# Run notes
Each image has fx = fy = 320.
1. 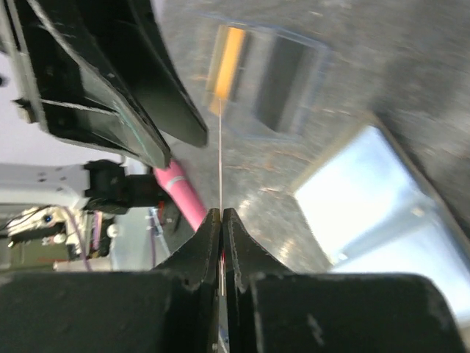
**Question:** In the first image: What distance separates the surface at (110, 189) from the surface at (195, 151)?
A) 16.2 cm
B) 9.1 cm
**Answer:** A

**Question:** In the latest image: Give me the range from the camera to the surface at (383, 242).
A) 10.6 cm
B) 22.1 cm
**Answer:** B

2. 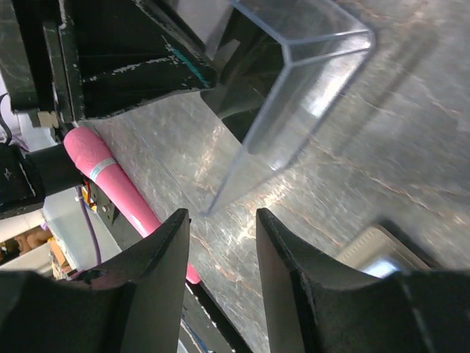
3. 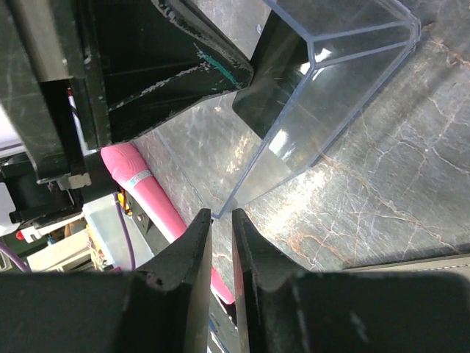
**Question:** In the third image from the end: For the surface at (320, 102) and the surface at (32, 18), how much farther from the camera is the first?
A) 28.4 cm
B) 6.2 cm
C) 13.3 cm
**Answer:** C

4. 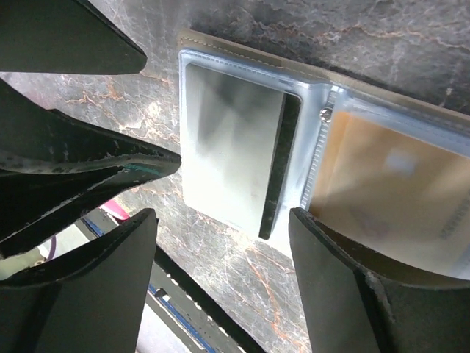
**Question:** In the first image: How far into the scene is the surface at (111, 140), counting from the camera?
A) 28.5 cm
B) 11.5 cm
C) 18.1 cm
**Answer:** C

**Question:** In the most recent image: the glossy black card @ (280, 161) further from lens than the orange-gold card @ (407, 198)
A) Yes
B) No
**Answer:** A

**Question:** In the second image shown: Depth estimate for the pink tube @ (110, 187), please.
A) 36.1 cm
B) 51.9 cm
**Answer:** A

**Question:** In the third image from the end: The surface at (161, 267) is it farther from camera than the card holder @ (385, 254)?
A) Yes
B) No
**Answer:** B

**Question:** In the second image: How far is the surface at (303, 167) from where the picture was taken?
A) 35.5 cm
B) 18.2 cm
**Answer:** B

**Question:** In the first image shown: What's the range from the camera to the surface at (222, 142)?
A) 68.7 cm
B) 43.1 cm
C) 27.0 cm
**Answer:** B

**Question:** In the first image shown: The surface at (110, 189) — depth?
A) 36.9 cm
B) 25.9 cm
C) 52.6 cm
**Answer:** C

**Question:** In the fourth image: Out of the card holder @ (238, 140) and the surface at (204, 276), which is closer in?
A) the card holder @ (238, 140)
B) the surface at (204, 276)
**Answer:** A

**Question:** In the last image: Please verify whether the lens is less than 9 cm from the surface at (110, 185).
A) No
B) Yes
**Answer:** A

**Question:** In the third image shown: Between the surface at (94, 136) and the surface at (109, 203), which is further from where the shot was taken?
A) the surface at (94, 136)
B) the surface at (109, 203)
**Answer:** B

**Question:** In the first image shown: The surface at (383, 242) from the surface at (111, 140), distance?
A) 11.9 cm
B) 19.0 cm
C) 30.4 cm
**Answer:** B

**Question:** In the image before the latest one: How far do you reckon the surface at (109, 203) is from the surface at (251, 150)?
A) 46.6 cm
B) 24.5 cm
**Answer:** A

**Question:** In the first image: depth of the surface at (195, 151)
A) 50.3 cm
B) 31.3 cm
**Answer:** A

